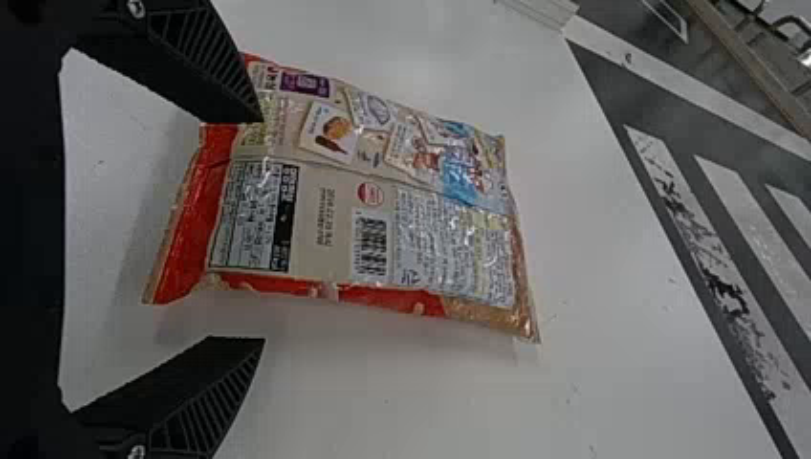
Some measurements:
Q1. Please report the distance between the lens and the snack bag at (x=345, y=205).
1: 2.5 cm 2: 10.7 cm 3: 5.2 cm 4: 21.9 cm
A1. 4

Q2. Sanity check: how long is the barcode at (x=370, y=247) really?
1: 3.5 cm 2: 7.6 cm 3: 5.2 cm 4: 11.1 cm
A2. 1

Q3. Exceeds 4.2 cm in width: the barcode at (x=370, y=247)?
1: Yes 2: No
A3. 2

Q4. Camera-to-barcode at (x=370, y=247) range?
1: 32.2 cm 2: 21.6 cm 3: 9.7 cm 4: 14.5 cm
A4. 2

